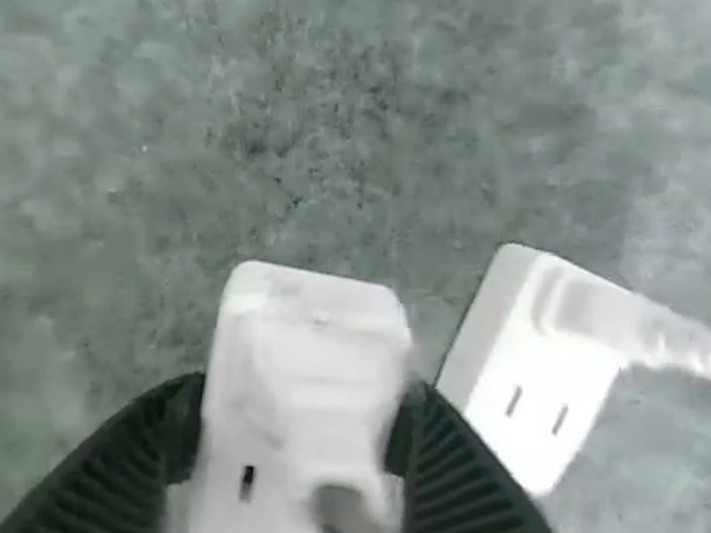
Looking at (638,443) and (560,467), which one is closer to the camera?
(560,467)

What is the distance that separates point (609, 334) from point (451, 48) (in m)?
0.069

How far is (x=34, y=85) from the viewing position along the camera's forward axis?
0.133 m

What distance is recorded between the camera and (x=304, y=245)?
15.3 centimetres

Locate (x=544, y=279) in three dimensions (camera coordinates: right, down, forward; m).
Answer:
(0.039, 0.003, 0.147)

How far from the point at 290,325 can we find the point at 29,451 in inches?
3.04

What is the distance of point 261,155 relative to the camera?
147 millimetres

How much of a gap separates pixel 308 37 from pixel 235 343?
71 millimetres

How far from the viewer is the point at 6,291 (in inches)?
5.45

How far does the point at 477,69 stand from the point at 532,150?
0.89 inches

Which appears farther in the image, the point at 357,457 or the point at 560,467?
the point at 560,467

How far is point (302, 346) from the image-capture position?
0.356ft

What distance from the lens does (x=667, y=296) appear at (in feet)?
0.592

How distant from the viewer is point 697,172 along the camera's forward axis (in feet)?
0.578

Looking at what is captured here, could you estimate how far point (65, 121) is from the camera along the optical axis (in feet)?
0.445

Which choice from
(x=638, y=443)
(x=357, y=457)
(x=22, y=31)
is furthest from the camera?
(x=638, y=443)

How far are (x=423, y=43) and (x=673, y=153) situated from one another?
68 millimetres

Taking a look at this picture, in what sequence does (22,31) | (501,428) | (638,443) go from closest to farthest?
(22,31) → (501,428) → (638,443)

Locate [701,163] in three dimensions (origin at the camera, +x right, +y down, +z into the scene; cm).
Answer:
(8.3, -2.5, 17.6)

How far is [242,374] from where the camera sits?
0.110 m

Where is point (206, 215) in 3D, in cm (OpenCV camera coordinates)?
(-3.2, -1.1, 14.6)

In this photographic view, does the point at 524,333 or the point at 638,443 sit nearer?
the point at 524,333

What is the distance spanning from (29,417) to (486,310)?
0.102m
